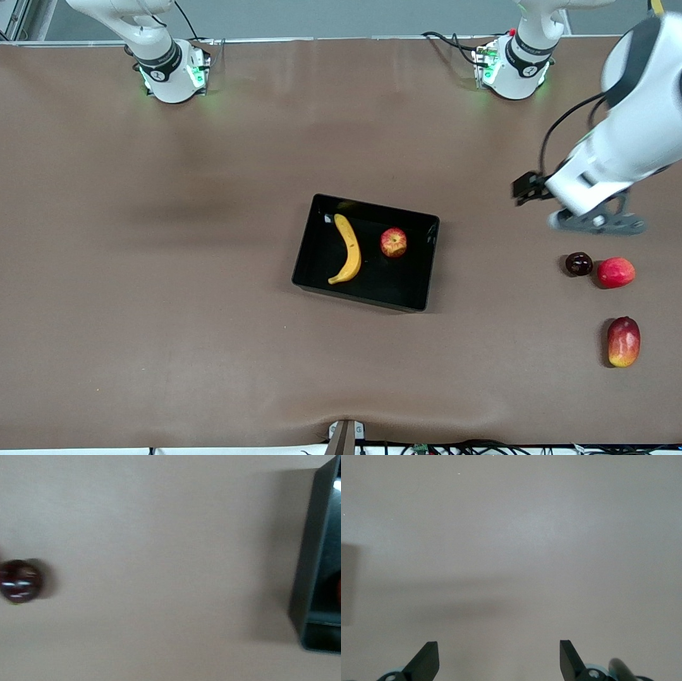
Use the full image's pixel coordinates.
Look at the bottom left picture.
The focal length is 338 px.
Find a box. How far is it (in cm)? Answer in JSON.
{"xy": [310, 558], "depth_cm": 41.6}
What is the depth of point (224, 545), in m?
0.48
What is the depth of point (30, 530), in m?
0.47
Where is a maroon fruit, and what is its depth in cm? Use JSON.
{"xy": [19, 580], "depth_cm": 44.2}
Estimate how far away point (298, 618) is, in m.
0.44
